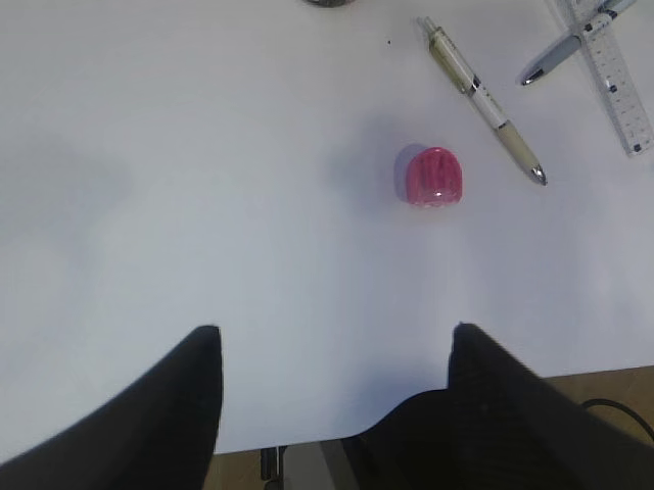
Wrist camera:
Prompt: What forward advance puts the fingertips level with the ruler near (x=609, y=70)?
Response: The ruler near (x=609, y=70) is 30.5cm ahead.

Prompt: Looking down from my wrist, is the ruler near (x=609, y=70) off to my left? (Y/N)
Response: N

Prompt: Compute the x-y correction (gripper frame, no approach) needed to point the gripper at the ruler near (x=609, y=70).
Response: Move 21.1cm to the right and 4.6cm up.

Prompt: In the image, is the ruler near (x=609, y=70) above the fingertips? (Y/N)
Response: Y.

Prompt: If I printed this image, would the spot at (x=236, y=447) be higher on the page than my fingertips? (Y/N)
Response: N.

